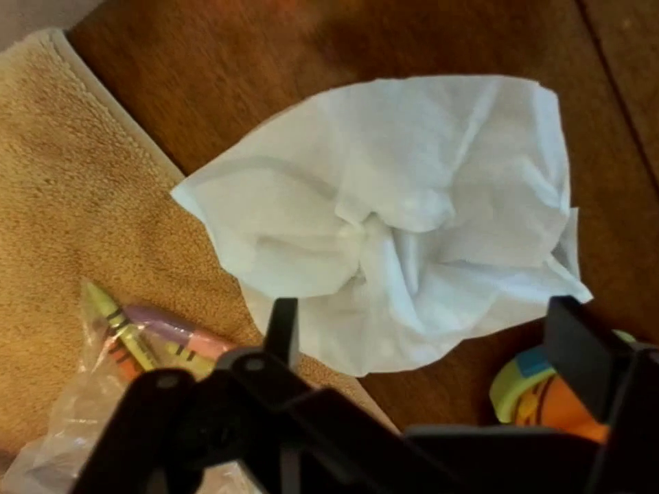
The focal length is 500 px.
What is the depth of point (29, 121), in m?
0.23
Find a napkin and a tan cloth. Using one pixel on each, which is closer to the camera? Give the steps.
Napkin: pixel (381, 208), depth: about 20.1 cm
Tan cloth: pixel (33, 177), depth: about 24.1 cm
Comparison: 20.1 < 24.1
Answer: napkin
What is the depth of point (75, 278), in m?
0.26
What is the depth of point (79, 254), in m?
0.26
